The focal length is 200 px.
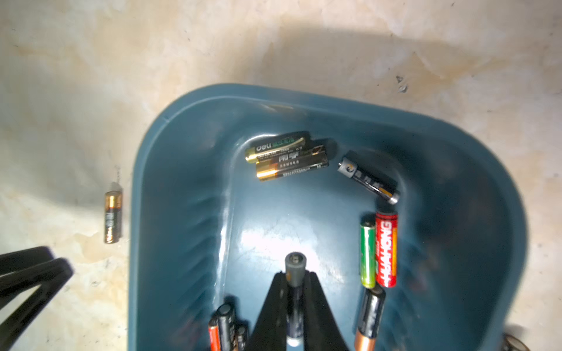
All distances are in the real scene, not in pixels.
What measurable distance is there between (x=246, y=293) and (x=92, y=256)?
15.5 cm

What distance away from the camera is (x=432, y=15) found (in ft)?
0.385

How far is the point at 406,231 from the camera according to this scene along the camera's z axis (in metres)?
0.136

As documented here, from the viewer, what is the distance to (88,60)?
15.5 centimetres

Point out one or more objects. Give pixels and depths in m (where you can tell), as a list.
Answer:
- storage box (182, 212)
- grey-capped battery (295, 262): 0.083 m
- dark battery (368, 180): 0.127 m
- green battery (368, 253): 0.135 m
- black-and-copper battery (369, 319): 0.144 m
- red battery (386, 249): 0.130 m

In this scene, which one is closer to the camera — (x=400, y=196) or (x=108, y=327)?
(x=400, y=196)

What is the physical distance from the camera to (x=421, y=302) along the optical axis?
0.389 feet

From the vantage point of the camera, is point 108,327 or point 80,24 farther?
point 108,327

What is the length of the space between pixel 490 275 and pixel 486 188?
3.5 centimetres

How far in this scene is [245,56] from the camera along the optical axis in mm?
137

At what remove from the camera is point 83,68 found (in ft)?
0.515

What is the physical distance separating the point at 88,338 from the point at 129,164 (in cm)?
18.5

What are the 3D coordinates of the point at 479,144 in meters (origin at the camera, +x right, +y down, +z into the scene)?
(0.067, -0.009, 0.068)

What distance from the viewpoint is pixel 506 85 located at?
0.386 feet

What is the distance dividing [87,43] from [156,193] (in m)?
0.152

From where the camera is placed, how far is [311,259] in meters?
0.149

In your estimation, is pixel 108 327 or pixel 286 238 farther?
pixel 108 327

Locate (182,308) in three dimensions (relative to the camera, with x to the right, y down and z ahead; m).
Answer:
(-0.068, 0.084, 0.130)
